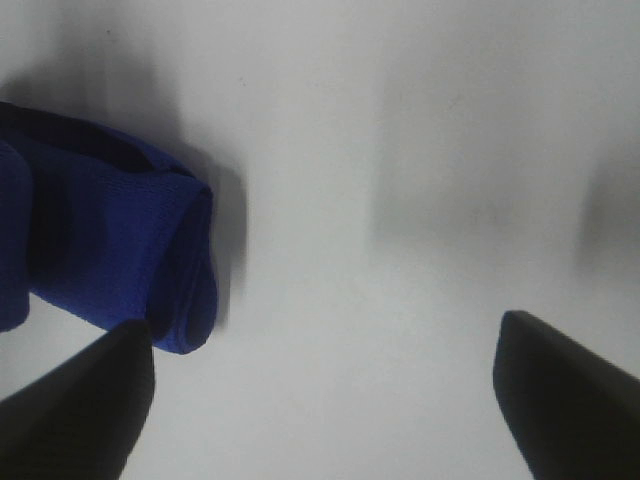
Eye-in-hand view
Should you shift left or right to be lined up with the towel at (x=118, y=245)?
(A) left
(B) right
A
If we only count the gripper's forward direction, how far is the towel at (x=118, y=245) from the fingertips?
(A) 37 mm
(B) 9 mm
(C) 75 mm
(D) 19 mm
C
